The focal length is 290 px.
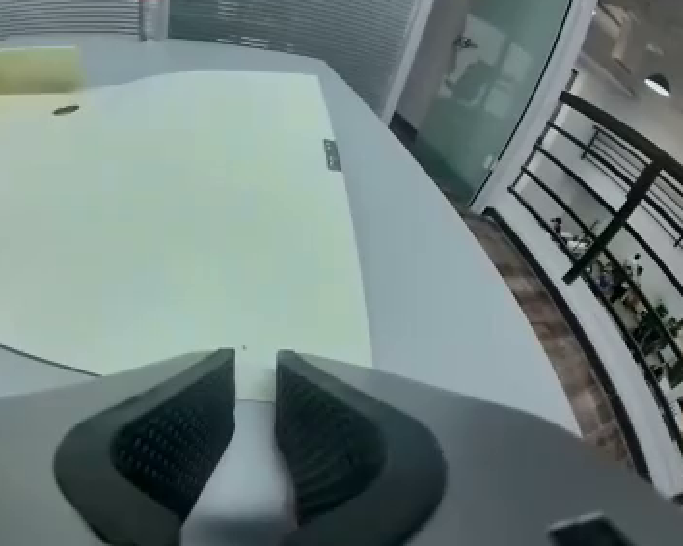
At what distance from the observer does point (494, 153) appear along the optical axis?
5.533 feet

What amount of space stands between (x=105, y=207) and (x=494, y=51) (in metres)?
1.94

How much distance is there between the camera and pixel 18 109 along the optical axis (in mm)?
147

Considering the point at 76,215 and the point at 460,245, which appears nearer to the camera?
the point at 76,215

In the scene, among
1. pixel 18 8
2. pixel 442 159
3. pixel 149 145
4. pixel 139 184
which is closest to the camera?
pixel 139 184

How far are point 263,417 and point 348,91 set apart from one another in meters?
0.55

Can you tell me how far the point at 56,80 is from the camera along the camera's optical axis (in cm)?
18.5

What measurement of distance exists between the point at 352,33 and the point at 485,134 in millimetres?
1083

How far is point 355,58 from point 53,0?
1.39 m

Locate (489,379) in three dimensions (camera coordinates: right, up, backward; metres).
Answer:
(0.084, -0.061, -0.165)

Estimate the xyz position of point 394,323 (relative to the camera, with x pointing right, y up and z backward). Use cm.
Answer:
(2.9, -2.8, -16.7)

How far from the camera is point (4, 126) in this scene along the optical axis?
0.417ft

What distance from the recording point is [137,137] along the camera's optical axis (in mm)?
165

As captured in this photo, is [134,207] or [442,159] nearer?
[134,207]

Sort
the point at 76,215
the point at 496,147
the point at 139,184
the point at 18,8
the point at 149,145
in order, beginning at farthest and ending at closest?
the point at 496,147 → the point at 18,8 → the point at 149,145 → the point at 139,184 → the point at 76,215

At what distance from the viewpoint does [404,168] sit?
31.3 centimetres

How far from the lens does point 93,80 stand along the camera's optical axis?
250 millimetres

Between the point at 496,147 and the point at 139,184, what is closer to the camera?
the point at 139,184

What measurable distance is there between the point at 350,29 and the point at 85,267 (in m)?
1.35

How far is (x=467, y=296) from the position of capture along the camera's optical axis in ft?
0.67

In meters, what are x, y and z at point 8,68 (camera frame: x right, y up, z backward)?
(-0.379, 0.229, -0.141)

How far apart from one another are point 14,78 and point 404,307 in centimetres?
48.0

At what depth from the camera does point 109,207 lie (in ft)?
0.42
